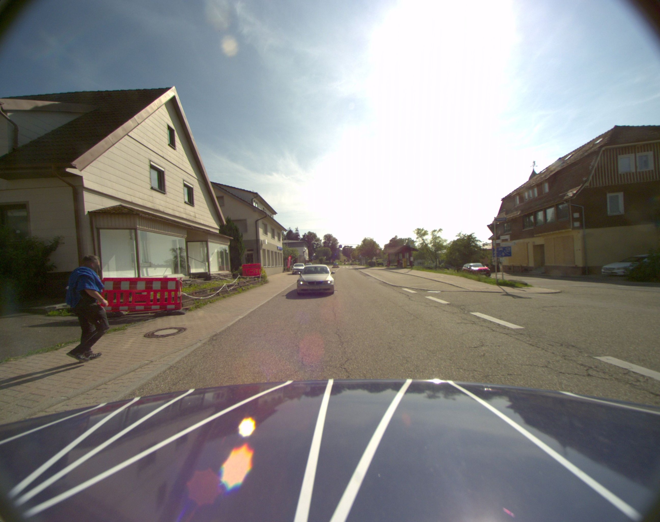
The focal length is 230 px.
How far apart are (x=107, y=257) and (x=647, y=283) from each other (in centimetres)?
2739

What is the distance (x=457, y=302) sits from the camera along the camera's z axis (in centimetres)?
896

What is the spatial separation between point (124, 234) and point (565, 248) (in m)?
32.2

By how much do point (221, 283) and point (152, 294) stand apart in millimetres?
7665

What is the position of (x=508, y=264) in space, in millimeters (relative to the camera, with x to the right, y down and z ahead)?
(24319, 109, 31731)

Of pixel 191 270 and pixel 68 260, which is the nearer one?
pixel 68 260

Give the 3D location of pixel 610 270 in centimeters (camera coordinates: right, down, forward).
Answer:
(2037, 47, 1693)

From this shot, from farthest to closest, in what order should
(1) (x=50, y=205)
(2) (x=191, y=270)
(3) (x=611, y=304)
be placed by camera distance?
(2) (x=191, y=270)
(3) (x=611, y=304)
(1) (x=50, y=205)

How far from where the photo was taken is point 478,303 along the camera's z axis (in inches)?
347

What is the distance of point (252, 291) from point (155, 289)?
674cm

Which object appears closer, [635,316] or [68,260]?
[635,316]

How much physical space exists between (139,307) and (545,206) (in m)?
31.4

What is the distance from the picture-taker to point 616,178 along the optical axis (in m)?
19.0

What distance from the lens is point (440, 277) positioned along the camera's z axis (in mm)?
17840

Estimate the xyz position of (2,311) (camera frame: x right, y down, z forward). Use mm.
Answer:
(-9509, 1393, 6713)

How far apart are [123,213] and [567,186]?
32.1 meters

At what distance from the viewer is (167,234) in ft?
33.1

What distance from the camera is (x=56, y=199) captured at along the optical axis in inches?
297

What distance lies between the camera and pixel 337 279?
22718 millimetres

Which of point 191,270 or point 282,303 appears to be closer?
point 282,303

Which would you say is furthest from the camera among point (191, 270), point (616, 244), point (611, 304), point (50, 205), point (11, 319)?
point (616, 244)

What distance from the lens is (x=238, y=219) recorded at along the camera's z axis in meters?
23.6

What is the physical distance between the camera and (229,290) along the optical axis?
1225 centimetres
